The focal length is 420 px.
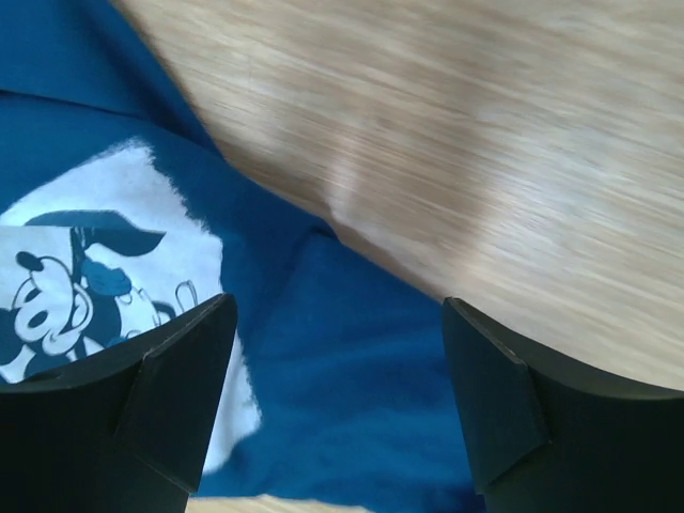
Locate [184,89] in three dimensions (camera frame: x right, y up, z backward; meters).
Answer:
(-0.066, 0.069, -0.173)

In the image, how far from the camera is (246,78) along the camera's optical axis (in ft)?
0.545

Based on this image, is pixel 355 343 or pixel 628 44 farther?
pixel 355 343

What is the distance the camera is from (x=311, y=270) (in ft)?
0.593

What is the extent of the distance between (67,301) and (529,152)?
0.226 m

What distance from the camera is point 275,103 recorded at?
0.168 metres

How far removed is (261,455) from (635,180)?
21.3 centimetres

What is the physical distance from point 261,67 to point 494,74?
0.088 metres

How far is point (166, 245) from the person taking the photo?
0.596 feet

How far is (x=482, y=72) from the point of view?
0.489 feet

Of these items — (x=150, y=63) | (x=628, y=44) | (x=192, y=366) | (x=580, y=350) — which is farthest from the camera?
(x=580, y=350)

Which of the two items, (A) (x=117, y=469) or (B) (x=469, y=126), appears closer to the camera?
(A) (x=117, y=469)

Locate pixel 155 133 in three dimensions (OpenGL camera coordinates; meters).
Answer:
(-0.073, 0.048, -0.161)

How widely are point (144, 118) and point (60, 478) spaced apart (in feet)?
0.456

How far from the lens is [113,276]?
0.200 metres

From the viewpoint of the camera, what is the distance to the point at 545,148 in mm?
155

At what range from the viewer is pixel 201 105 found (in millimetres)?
174

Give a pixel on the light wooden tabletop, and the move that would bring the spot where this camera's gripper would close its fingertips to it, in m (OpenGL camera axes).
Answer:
(480, 160), offset (0.056, 0.055, -0.012)
